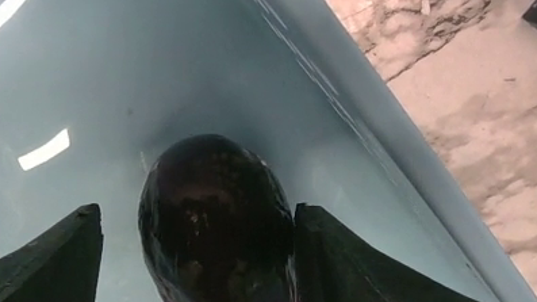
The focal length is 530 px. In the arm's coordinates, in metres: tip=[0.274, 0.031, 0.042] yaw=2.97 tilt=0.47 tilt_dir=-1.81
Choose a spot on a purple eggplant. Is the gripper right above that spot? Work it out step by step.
Purple eggplant: pixel (215, 221)
Where the gripper would land: (201, 219)
Error right in the image: about 0.004 m
Error up in the image: about 0.010 m
Image right, in the arm's axes = (cos(yaw), sin(yaw)) = (cos(2.97), sin(2.97)) = (-0.985, 0.171)
Image up, in the arm's axes = (-sin(yaw), cos(yaw)) = (-0.171, -0.985)
Move = error right * image right + error up * image up = 0.004 * (-0.985, 0.171) + 0.010 * (-0.171, -0.985) = (-0.006, -0.009) m
Target = tip + move = (0.274, 0.031) + (-0.006, -0.009) = (0.268, 0.022) m
Distance to move = sqrt((-0.006)^2 + (-0.009)^2) = 0.011 m
Lined up (within 0.02 m)? 0.011 < 0.02, so yes
